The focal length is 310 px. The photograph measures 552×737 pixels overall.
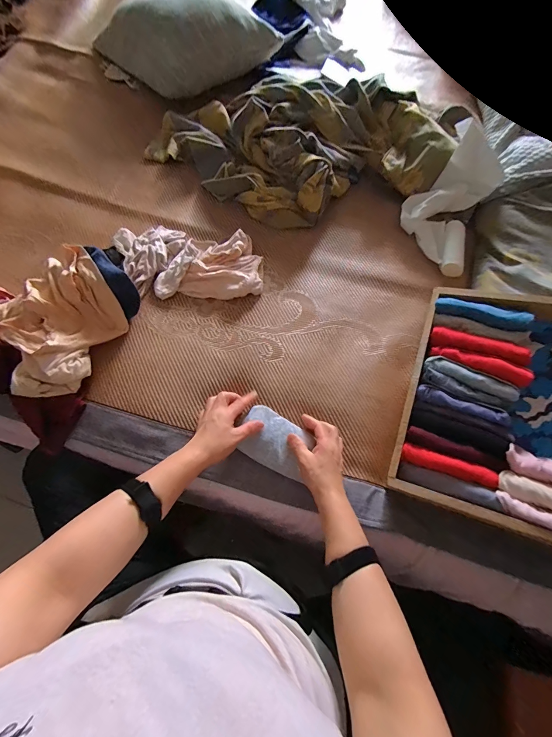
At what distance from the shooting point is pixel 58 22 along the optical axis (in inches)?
41.26

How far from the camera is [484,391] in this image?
1.640 feet

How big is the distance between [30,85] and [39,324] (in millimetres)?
773

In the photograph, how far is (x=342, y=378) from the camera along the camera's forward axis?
1.958 ft

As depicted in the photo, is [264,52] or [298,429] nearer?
[298,429]

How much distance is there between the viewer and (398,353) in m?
0.620

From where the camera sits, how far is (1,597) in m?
0.262

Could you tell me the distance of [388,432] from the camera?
55.7cm

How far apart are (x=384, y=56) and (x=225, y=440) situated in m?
1.402

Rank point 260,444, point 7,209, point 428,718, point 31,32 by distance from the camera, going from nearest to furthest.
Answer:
1. point 428,718
2. point 260,444
3. point 7,209
4. point 31,32

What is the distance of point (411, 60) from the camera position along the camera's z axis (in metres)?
1.082

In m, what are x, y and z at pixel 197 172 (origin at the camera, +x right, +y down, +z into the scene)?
(-0.191, -0.477, 0.768)

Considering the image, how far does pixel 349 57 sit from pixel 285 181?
2.050ft

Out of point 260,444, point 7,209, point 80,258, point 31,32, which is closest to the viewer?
point 260,444

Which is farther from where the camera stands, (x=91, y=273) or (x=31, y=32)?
(x=31, y=32)

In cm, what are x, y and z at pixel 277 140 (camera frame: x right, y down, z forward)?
(0.4, -52.3, 72.1)

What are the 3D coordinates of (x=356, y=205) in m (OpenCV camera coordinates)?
(0.197, -0.398, 0.770)

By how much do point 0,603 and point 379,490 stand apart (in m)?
0.485

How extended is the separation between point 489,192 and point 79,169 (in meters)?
0.998

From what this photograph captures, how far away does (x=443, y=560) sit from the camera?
19.20 inches

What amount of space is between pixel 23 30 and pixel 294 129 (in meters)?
0.983

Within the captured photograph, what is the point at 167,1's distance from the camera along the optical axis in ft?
2.638

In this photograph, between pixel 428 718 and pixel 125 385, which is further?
pixel 125 385
